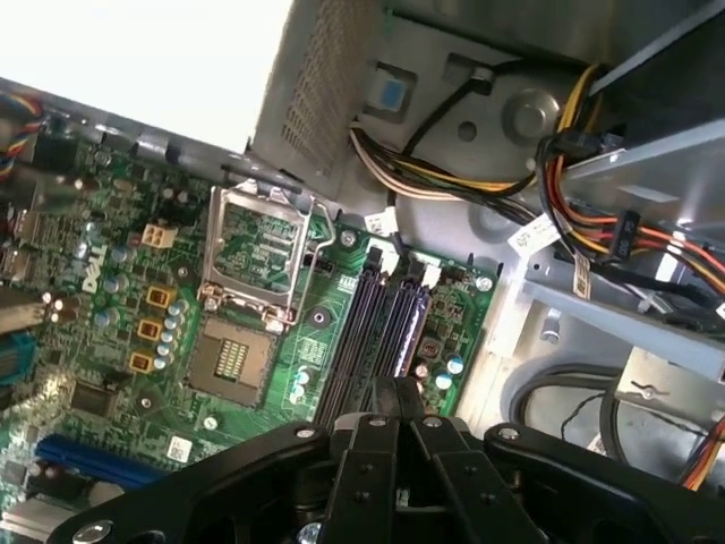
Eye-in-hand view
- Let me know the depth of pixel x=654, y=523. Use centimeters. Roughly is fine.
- I'd say 8 centimeters.
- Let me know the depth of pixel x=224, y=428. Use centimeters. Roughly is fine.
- I'd say 24 centimeters.
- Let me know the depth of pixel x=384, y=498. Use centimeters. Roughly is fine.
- I'd say 8 centimeters.
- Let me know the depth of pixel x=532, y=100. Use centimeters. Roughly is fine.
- I'd say 22 centimeters.
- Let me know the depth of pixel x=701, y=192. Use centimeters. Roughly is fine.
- I'd say 14 centimeters.
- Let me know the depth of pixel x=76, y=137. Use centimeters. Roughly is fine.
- I'd say 22 centimeters.
